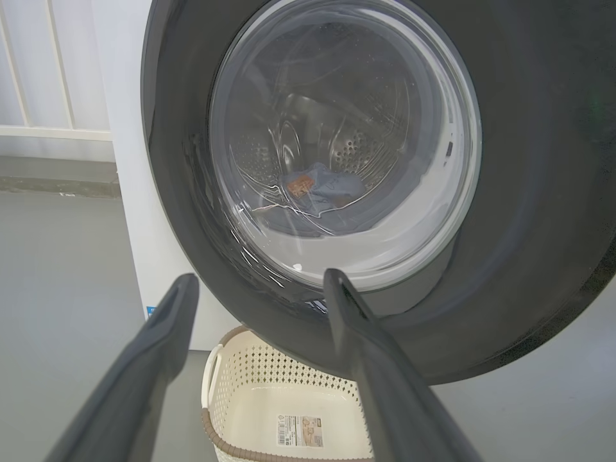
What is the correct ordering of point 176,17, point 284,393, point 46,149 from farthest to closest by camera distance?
1. point 46,149
2. point 284,393
3. point 176,17

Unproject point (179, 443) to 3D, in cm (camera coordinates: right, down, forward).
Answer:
(-20.6, 34.3, 48.7)

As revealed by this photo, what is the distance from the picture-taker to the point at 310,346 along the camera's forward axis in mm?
398

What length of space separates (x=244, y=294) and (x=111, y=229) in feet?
2.508

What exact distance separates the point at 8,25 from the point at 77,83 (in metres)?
0.266

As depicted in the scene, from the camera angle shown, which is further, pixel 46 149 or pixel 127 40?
pixel 46 149

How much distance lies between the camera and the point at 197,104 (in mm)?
376

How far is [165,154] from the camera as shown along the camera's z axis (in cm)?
38.7

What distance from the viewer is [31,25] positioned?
32.87 inches

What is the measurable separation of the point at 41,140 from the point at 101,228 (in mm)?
485

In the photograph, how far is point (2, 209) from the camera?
94.4cm

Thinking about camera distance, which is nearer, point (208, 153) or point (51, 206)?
point (208, 153)

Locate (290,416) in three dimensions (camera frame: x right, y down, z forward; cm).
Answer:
(-3.1, 32.5, 55.5)

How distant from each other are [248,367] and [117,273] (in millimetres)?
468

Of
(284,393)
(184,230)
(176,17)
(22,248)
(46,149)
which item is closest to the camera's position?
(176,17)

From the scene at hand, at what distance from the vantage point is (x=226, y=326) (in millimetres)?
582

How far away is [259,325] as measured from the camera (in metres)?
0.416

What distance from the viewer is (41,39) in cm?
85.6

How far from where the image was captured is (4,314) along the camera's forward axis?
0.612m

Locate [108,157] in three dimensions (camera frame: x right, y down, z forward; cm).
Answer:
(-77.1, -28.5, 112.0)

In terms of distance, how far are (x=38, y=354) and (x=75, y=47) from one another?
0.913 metres

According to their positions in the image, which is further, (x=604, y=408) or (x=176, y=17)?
(x=604, y=408)

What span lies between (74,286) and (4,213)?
20.44 inches
